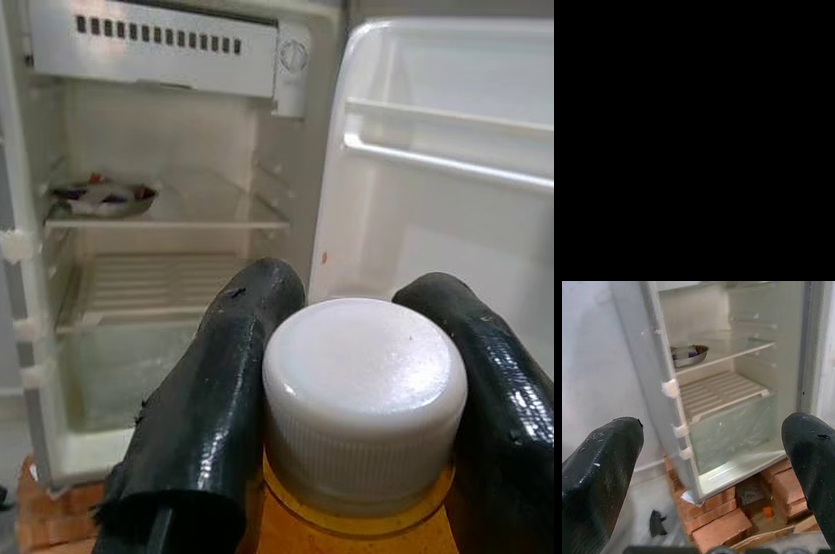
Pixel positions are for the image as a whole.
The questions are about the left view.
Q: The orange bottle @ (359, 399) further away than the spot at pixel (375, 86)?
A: No
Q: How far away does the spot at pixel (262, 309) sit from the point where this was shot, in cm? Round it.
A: Roughly 8cm
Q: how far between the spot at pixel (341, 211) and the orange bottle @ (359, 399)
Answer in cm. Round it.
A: Roughly 53cm
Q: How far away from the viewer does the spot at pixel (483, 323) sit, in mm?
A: Roughly 70mm
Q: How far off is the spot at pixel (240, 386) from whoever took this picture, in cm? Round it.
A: Roughly 6cm
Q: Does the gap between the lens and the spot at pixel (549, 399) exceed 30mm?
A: Yes
